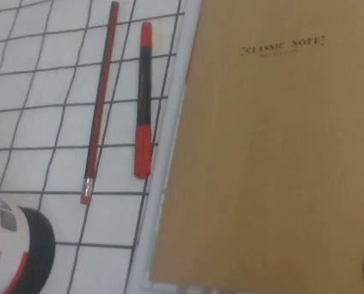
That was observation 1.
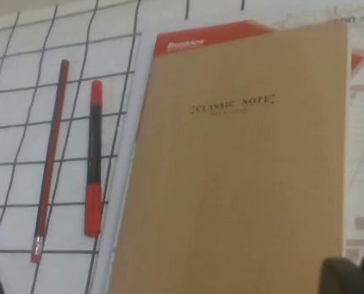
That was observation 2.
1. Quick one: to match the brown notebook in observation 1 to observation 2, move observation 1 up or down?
down
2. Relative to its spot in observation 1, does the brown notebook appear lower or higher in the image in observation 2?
lower
